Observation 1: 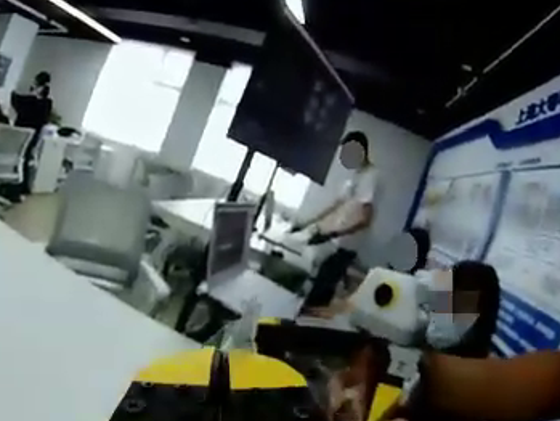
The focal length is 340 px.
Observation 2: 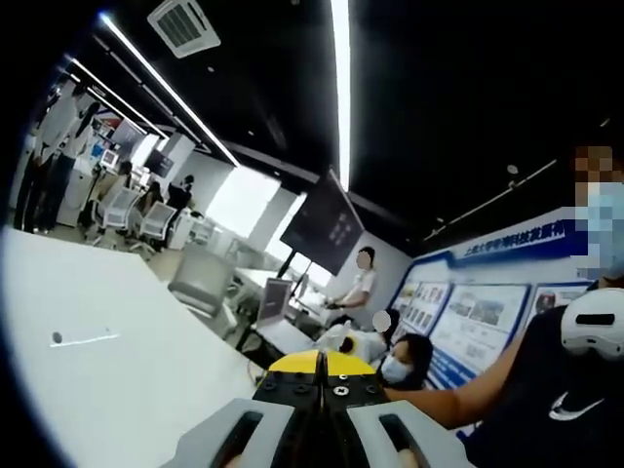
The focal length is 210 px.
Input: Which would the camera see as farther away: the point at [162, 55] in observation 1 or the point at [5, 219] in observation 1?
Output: point at [162, 55] in observation 1
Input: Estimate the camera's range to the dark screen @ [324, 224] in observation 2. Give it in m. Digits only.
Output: 0.9
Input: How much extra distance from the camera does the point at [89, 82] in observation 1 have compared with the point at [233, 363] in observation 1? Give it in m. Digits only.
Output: 4.7
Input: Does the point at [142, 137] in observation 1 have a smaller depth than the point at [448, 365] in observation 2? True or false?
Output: false
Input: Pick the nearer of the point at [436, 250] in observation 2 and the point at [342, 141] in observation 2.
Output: point at [342, 141] in observation 2
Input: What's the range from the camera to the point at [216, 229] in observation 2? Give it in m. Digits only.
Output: 4.3
